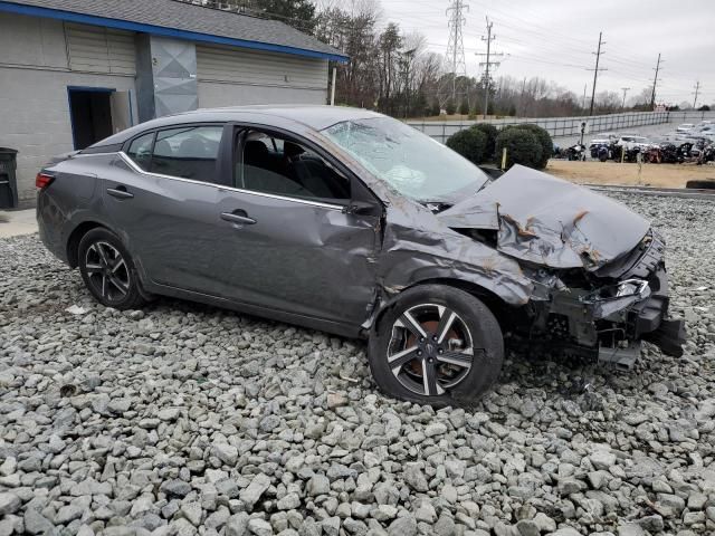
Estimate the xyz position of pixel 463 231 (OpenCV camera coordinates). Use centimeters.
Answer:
(59, -20, 324)

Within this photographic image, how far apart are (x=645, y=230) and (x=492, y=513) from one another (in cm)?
214

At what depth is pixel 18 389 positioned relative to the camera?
3498 millimetres

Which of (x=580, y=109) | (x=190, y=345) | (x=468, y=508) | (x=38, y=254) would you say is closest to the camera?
(x=468, y=508)

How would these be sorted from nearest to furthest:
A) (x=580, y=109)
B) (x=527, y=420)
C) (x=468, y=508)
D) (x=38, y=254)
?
(x=468, y=508) < (x=527, y=420) < (x=38, y=254) < (x=580, y=109)

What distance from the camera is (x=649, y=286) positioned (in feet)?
10.8

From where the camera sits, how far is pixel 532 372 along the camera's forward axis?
146 inches

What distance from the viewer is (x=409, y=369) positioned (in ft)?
10.9

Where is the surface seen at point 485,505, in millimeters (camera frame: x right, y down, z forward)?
(557, 1033, 2535)

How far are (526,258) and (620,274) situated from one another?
1.98ft

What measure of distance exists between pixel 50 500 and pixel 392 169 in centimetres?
258

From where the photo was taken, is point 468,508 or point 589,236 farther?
point 589,236

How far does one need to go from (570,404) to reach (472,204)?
4.17 feet

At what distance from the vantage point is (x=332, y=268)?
3.54m

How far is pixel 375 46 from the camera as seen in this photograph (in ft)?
157

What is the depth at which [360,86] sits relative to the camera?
4391cm

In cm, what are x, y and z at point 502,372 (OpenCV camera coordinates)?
(91, 66, 367)

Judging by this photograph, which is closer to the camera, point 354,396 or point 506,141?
point 354,396

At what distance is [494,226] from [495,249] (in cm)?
14

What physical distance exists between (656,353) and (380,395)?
6.59 ft

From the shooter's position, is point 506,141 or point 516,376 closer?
point 516,376

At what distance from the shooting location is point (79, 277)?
5.59 m

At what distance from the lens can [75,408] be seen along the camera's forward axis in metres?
3.28
